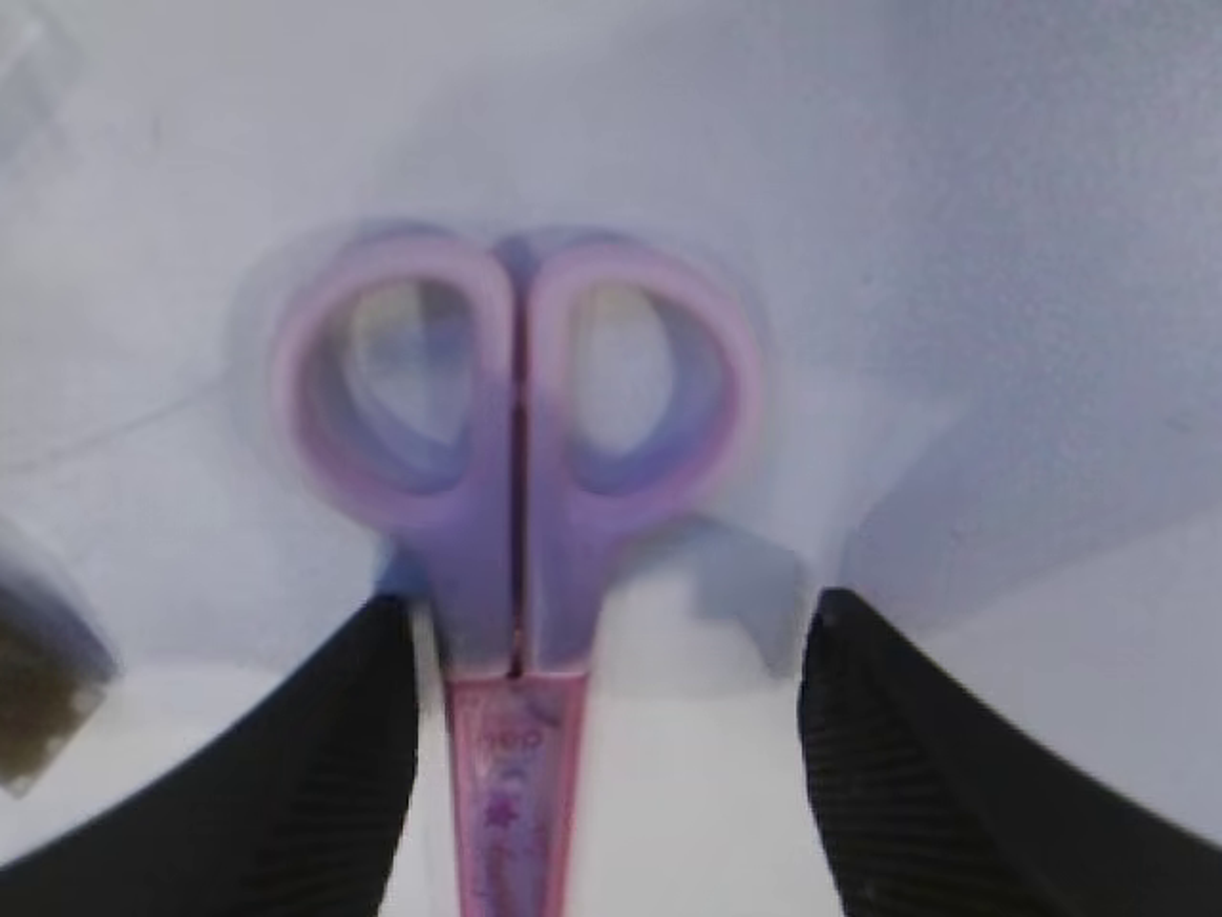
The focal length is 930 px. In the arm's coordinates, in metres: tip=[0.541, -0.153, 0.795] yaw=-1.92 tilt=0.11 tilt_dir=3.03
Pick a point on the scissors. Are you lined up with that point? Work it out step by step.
Scissors: at (518, 440)
Going straight down, the gripper lands at: (606, 620)
Error right in the image ≈ -0.010 m
Error up in the image ≈ 0.027 m
Image right, in the arm's axes = (cos(yaw), sin(yaw)) = (cos(-1.92), sin(-1.92)) = (-0.342, -0.940)
Image up, in the arm's axes = (-sin(yaw), cos(yaw)) = (0.940, -0.342)
Move = error right * image right + error up * image up = -0.010 * (-0.342, -0.940) + 0.027 * (0.940, -0.342) = (0.029, 0.000) m
Goal = tip + move = (0.541, -0.153) + (0.029, 0.000) = (0.570, -0.153) m
Length of the move = sqrt(0.029^2 + 0.000^2) = 0.029 m
Lined up (within 0.02 m)? 0.029 >= 0.02, so no
